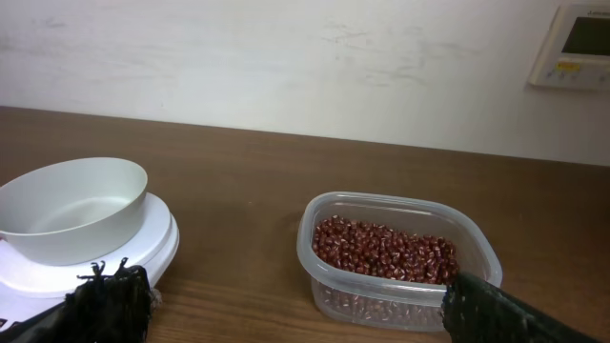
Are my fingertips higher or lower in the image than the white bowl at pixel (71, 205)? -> In the image, the fingertips appear lower than the white bowl at pixel (71, 205).
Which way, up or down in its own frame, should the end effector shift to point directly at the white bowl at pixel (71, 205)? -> It's down.
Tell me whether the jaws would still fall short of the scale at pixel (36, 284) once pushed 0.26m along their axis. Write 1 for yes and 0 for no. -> 0
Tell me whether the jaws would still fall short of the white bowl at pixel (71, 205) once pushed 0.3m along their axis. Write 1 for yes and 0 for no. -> 0
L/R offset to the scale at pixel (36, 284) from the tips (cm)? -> For the scale at pixel (36, 284): 21.4cm left.
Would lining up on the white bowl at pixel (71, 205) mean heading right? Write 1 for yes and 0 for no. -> 0
